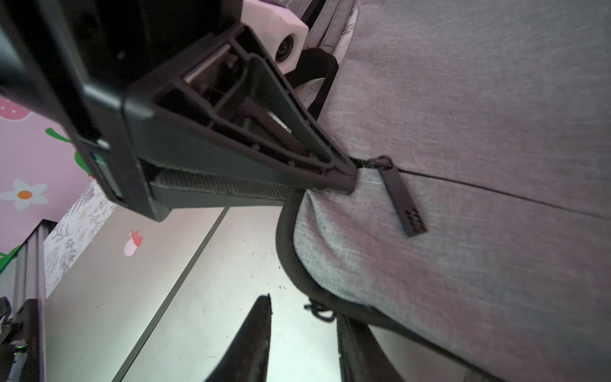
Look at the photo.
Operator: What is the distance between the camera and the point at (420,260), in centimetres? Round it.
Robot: Approx. 8 centimetres.
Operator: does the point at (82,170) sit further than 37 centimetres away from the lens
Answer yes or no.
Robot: Yes.
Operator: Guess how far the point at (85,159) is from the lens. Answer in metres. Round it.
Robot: Approx. 0.08 metres.
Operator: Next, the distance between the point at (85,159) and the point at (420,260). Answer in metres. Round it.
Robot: Approx. 0.13 metres.
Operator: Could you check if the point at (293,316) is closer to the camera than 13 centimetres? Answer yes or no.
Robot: No.
